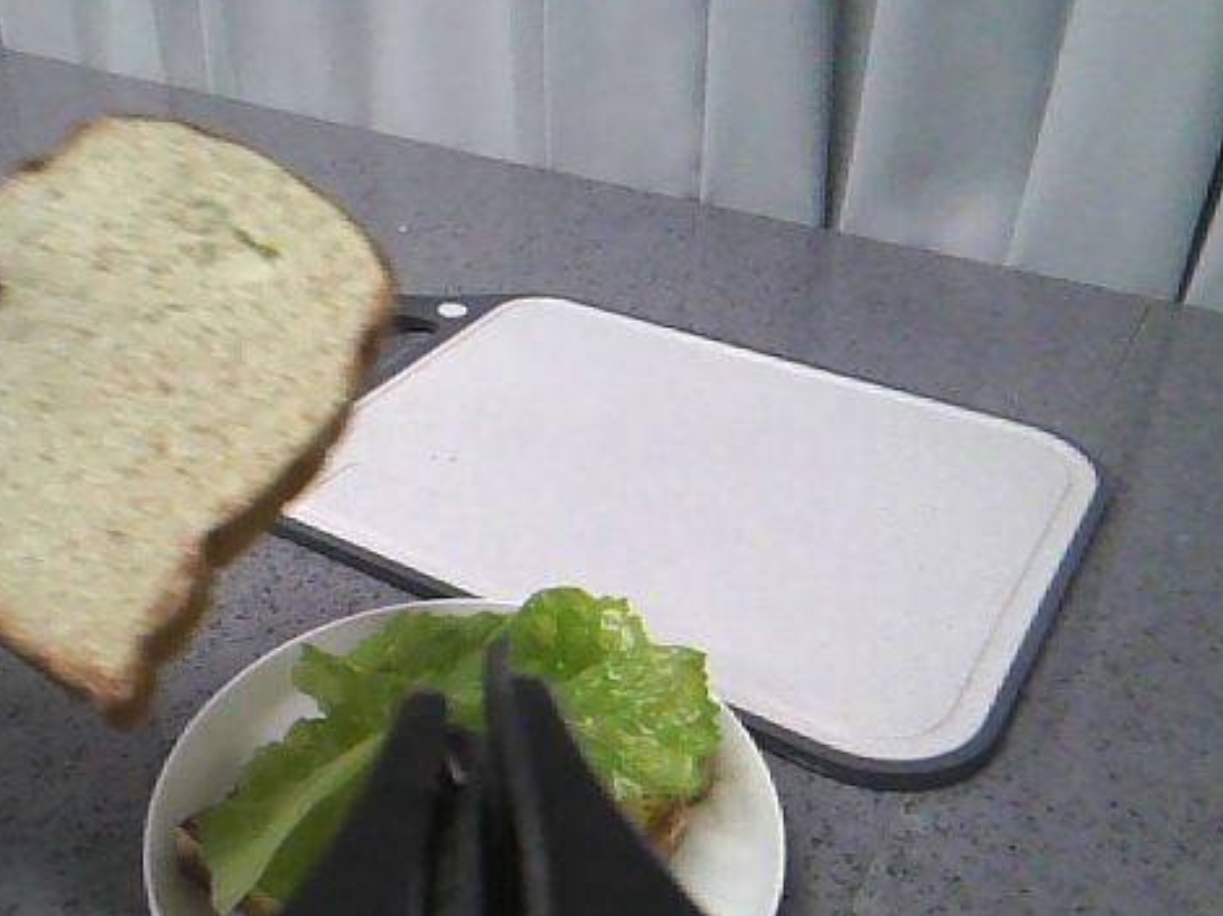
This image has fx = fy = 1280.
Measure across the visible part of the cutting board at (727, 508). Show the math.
Physical span: about 30.6 cm
Endpoints: (406, 366), (1035, 644)
Span in the image = sqrt((1035 - 406)^2 + (644 - 366)^2) = 688 px
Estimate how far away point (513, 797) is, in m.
0.092
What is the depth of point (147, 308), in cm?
30.2
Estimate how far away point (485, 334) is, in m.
0.662
